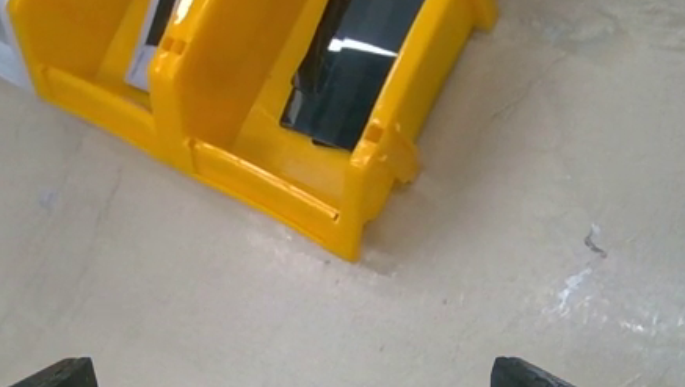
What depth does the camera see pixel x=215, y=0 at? 34.2 cm
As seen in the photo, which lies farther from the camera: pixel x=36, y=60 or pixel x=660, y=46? pixel x=36, y=60
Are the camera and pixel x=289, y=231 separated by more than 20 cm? yep
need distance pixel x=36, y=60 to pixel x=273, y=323 21.4 cm
